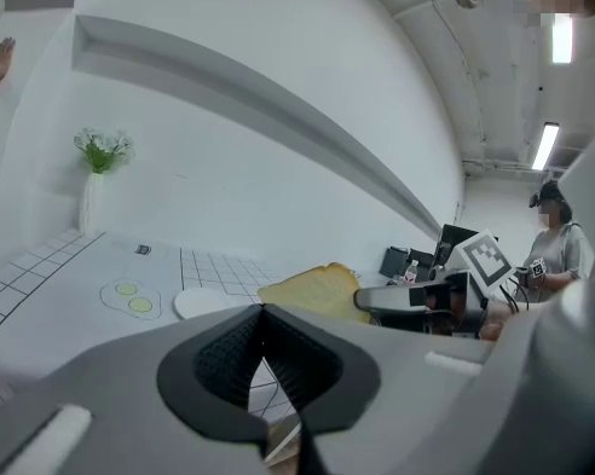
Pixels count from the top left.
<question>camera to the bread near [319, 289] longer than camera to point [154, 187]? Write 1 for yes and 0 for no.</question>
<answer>0</answer>
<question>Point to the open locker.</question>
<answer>no open locker in this image</answer>
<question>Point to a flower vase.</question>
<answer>[99, 172]</answer>
